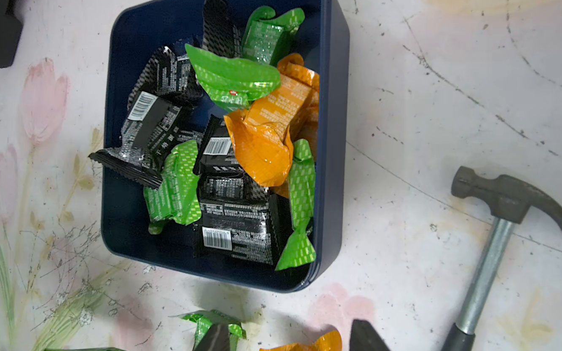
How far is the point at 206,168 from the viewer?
0.227m

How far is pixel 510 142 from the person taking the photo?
0.550 feet

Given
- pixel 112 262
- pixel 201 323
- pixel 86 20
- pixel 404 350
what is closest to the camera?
pixel 404 350

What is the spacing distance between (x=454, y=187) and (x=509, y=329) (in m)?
0.084

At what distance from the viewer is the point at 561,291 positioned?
0.156 m

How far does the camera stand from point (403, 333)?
0.620 ft

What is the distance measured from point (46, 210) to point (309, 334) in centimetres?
36.7

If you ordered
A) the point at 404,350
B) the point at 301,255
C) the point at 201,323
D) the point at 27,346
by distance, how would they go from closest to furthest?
the point at 301,255, the point at 404,350, the point at 201,323, the point at 27,346

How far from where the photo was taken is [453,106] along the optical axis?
181 mm

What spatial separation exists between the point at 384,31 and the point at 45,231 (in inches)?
17.50

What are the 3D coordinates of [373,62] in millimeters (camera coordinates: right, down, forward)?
(67, -76, 203)

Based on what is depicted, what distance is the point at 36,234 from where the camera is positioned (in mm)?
380

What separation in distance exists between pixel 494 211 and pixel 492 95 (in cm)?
6.7

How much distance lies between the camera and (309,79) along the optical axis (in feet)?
0.610

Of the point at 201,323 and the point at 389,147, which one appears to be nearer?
the point at 389,147

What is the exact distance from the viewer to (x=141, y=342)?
290 mm

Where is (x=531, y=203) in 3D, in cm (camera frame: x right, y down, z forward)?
(13.7, 1.4, 15.2)

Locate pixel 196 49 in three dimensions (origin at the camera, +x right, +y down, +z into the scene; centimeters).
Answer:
(-5.4, -7.5, 18.3)

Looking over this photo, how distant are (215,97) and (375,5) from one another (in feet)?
0.430

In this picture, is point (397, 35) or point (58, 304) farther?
point (58, 304)

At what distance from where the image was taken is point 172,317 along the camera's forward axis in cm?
27.4

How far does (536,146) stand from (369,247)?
0.374ft
